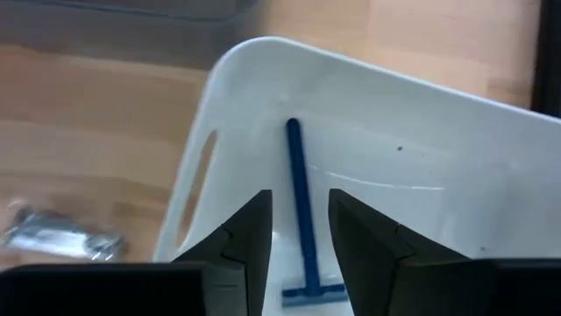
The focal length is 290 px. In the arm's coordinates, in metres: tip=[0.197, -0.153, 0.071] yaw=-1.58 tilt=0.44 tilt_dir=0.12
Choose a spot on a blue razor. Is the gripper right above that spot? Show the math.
Blue razor: pixel (298, 206)
Spot straight below the gripper: (303, 195)
Gap right in the image ≈ -0.003 m
Gap up in the image ≈ -0.007 m
Image right, in the arm's axes = (cos(yaw), sin(yaw)) = (cos(-1.58), sin(-1.58)) = (-0.009, -1.000)
Image up, in the arm's axes = (-sin(yaw), cos(yaw)) = (1.000, -0.009)
Move = gap right × image right + gap up × image up = -0.003 × (-0.009, -1.000) + (-0.007) × (1.000, -0.009) = (-0.007, 0.003) m
Target = tip + move = (0.197, -0.153) + (-0.007, 0.003) = (0.190, -0.150) m
Length of the move = √((-0.007)² + 0.003²) = 0.008 m
Lined up (within 0.02 m)? 0.008 < 0.02, so yes
